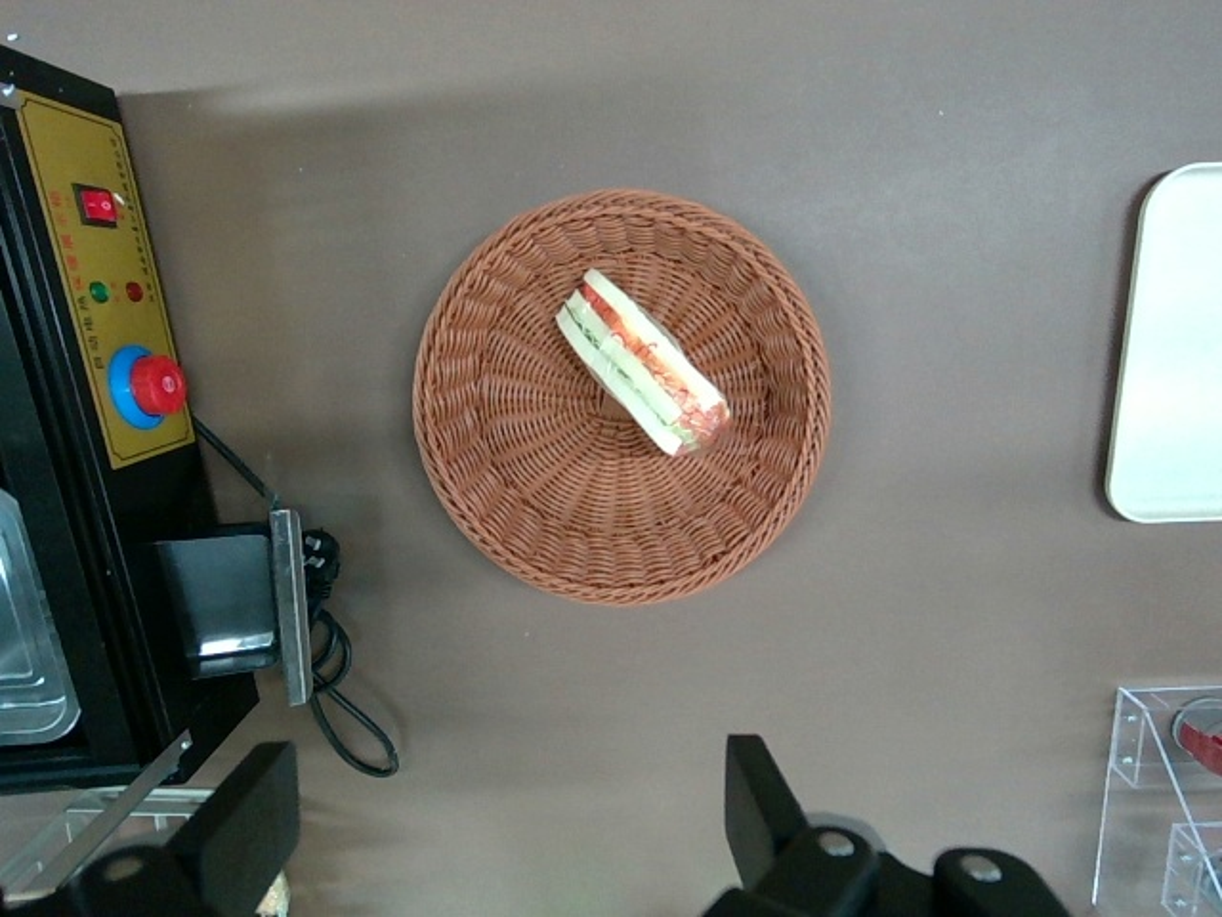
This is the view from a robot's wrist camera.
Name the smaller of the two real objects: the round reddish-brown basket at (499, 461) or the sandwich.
the sandwich
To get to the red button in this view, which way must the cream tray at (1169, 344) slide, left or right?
left
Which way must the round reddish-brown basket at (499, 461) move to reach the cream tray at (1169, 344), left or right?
right
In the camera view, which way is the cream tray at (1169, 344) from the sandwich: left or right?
right
